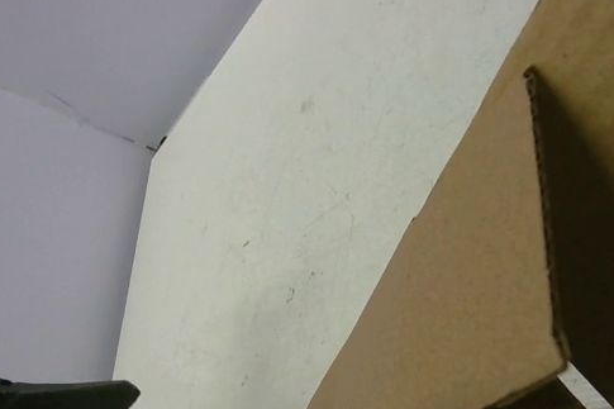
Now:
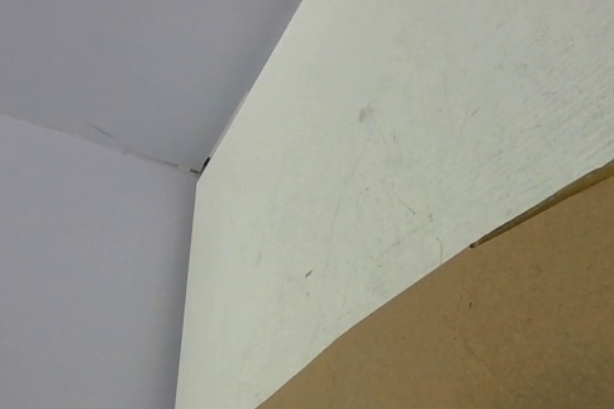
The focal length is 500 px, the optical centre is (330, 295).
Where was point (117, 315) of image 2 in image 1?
[61, 280]
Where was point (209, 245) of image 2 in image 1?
[159, 218]
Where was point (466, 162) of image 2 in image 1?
[378, 152]
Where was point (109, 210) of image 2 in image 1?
[61, 178]
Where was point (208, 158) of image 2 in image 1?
[164, 137]
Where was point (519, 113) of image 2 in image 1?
[419, 115]
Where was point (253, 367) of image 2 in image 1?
[191, 328]
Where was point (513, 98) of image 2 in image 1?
[416, 102]
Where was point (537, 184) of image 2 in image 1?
[424, 171]
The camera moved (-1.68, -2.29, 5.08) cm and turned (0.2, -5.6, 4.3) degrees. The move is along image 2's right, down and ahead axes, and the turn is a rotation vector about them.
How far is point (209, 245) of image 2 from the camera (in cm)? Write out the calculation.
Match in image 1: (159, 218)
Lens distortion: small
With the camera's turn undone = (159, 218) rotated by (-0.2, 5.6, -4.3) degrees = (207, 233)
Shift in y = 233 − 245 = -12 px
Pixels from centre = 233 − 295 = -62 px
Depth = (focal length × move down − pixels from centre × move ahead) ÷ shift = (500 × (-2.29) − (-62) × 5.08) ÷ (-12) = (-1145 − (-314.96)) ÷ (-12) = -830.04 ÷ (-12) = 69.2 cm
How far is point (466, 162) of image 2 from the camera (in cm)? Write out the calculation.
Match in image 1: (378, 152)
Lens distortion: small
With the camera's turn undone = (378, 152) rotated by (-0.2, 5.6, -4.3) degrees = (417, 147)
Shift in x = 417 − 466 = -49 px
Pixels from centre = 417 − 330 = 87 px
Depth = (focal length × move right − pixels from centre × move ahead) ÷ shift = (500 × (-1.68) − 87 × 5.08) ÷ (-49) = (-840 − 441.96) ÷ (-49) = -1281.96 ÷ (-49) = 26.2 cm
